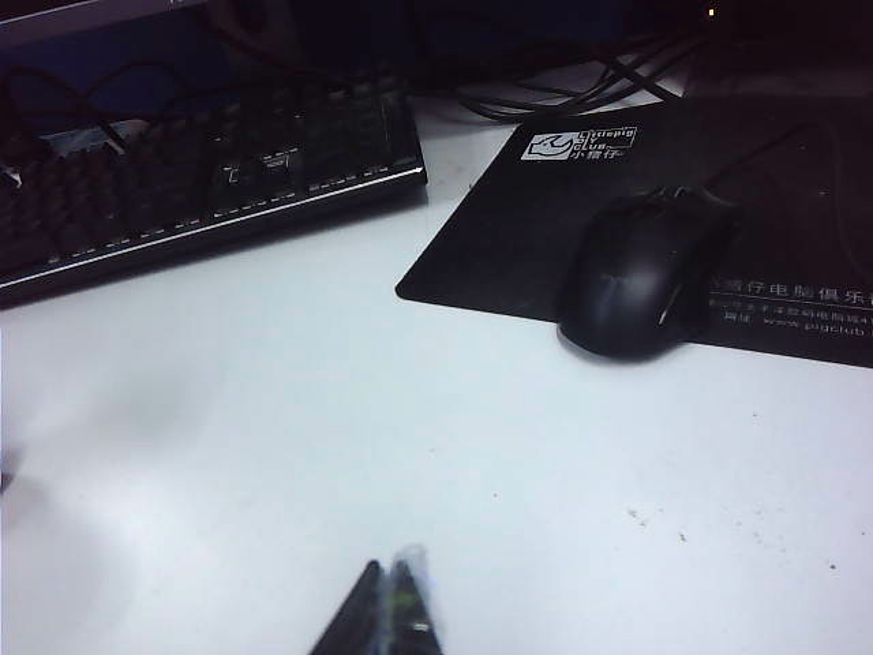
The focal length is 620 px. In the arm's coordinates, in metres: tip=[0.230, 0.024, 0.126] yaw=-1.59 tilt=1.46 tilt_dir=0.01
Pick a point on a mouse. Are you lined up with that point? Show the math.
Mouse: pixel (640, 289)
Where the gripper would land if lowered vertically: below the image
Gap right in the image ≈ 0.073 m
Gap up in the image ≈ 0.166 m
Image right, in the arm's axes = (cos(yaw), sin(yaw)) = (cos(-1.59), sin(-1.59)) = (-0.019, -1.000)
Image up, in the arm's axes = (-sin(yaw), cos(yaw)) = (1.000, -0.019)
Move = gap right × image right + gap up × image up = 0.073 × (-0.019, -1.000) + 0.166 × (1.000, -0.019) = (0.165, -0.076) m
Goal = tip + move = (0.230, 0.024) + (0.165, -0.076) = (0.395, -0.052) m
Length of the move = √(0.165² + (-0.076)²) = 0.182 m
Lined up (within 0.02 m)? 0.182 ≥ 0.02, so no
